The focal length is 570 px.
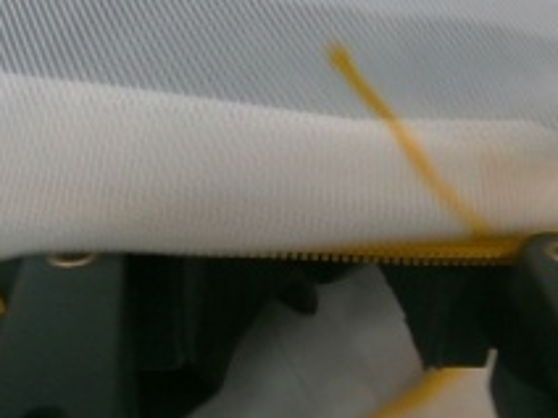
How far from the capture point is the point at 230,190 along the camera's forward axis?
0.091 metres

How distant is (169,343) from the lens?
0.090m

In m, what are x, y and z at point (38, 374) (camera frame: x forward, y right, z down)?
(0.061, -0.026, 0.018)

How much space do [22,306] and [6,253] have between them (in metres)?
0.018

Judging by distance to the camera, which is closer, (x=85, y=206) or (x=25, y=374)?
(x=25, y=374)

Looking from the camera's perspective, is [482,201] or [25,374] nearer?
[25,374]

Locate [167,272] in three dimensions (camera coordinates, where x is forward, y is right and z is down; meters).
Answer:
(0.091, -0.018, 0.010)

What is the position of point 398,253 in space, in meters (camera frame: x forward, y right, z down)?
(0.097, 0.020, 0.007)

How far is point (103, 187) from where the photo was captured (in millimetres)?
88

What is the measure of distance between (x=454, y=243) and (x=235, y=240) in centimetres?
3.6

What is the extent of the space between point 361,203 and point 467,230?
0.018 meters

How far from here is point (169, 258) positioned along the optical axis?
0.300ft

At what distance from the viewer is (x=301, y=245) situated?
0.094 metres

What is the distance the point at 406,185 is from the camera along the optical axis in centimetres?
9.6

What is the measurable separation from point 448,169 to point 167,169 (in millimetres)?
48

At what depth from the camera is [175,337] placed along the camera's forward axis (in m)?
0.090

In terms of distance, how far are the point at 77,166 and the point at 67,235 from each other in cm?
1.1

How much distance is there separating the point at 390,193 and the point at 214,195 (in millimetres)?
29

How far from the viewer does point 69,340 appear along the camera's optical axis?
67 mm

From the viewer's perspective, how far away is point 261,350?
13.9cm
